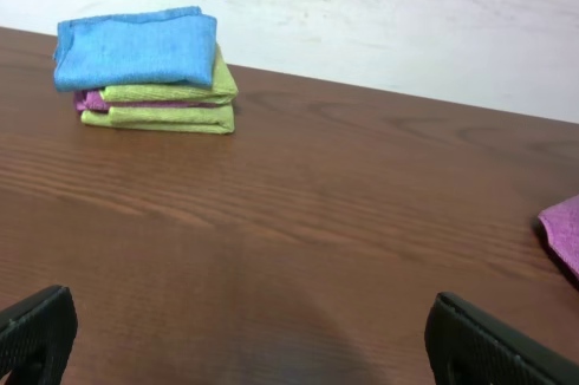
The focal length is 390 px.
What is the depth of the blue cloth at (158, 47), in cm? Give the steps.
Actual size ≈ 17.1 cm
Opposite edges: (55, 51), (215, 45)
Size in the image = √((215 - 55)² + (51 - 45)²) = 160 px
Distance = focal length × actual size / size in the image = 390 × 17.1 / 160 = 41.7 cm
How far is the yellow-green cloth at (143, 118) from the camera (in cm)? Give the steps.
Actual size ≈ 16.3 cm
Opposite edges: (82, 118), (233, 118)
Size in the image = 233 - 82 = 151 px
Distance = focal length × actual size / size in the image = 390 × 16.3 / 151 = 42.1 cm
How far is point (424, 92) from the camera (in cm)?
62.9
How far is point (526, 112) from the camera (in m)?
0.632
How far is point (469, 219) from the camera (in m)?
0.382
